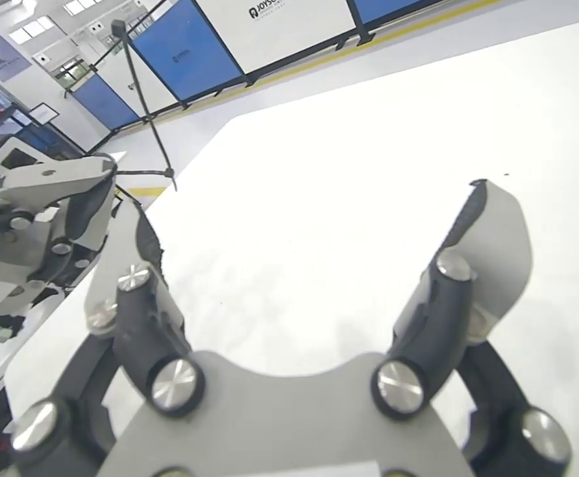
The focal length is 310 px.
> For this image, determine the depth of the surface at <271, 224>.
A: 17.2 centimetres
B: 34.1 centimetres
B: 34.1 centimetres
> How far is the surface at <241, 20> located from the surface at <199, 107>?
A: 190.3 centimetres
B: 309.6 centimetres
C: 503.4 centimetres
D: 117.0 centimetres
D: 117.0 centimetres
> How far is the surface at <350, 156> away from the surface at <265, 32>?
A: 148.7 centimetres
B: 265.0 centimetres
B: 265.0 centimetres
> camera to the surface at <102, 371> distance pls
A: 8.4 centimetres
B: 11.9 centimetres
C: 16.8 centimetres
A: 8.4 centimetres
